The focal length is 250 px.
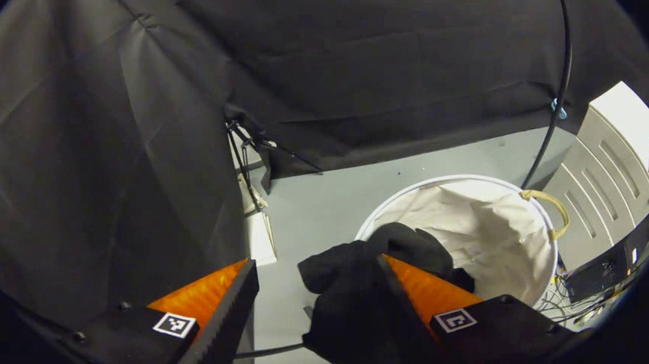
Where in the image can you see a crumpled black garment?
(357, 305)

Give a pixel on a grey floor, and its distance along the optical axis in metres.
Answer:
(319, 214), 0.938 metres

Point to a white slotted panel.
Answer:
(607, 184)

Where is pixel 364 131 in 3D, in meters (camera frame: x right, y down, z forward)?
(0.165, -0.227, 0.944)

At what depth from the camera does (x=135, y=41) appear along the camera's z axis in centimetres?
42.4

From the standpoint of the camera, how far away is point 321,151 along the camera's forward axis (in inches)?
39.72

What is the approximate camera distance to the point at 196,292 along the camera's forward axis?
10.4 centimetres

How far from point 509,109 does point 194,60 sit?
1.26 metres

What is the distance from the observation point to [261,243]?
89.0 centimetres

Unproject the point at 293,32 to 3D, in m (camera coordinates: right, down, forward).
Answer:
(-0.087, -0.509, 0.593)

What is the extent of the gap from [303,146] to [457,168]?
66.8cm

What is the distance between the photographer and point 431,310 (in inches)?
3.55

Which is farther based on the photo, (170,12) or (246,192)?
(246,192)

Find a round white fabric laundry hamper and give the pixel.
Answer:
[493,237]

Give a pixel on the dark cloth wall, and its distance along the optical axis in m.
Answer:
(145, 131), 0.508 m

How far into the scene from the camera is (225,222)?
758mm

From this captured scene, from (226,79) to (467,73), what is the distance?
87.7cm

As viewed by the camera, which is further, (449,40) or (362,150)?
(362,150)

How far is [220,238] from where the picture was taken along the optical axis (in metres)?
0.73

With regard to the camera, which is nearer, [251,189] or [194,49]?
[194,49]

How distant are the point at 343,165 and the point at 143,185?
78.3 cm

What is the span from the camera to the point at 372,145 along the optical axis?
39.94 inches

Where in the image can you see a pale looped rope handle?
(550, 207)
